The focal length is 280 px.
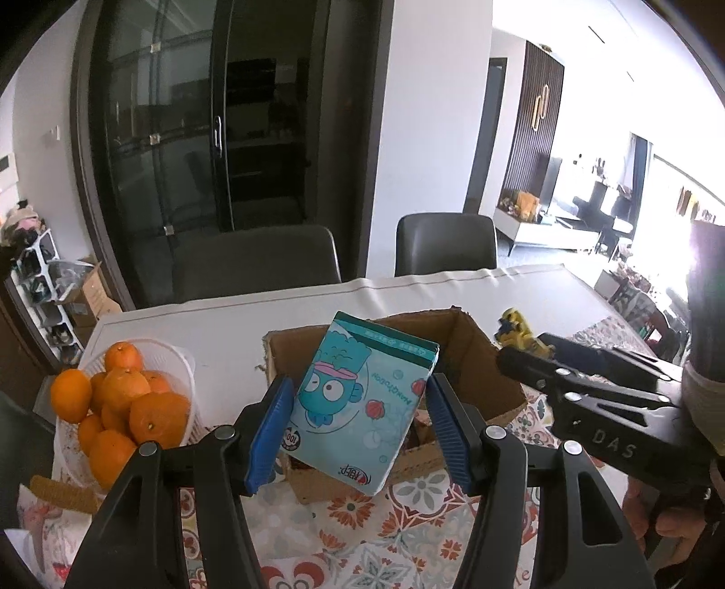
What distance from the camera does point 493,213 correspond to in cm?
256.0

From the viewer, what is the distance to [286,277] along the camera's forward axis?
1.897ft

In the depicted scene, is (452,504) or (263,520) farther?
(452,504)

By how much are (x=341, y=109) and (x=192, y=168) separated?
2.699 ft

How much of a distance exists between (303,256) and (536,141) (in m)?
2.994

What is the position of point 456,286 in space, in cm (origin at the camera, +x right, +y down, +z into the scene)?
(23.6, -5.2, 64.5)

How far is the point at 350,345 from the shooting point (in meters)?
0.122

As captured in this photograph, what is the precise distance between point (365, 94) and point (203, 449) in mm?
1500

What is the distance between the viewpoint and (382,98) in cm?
102.1

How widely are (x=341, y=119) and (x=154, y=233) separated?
1.176 m

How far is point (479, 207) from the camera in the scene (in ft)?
9.413

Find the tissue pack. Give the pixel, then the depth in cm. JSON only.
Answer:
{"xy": [358, 403], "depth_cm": 11.1}

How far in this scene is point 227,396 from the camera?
0.370 m

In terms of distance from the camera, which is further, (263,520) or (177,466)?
(263,520)

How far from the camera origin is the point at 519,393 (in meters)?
0.239

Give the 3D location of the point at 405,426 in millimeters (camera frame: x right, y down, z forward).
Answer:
(19, 48, 105)

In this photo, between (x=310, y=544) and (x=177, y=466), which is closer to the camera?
(x=177, y=466)

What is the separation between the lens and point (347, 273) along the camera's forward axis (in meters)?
1.765
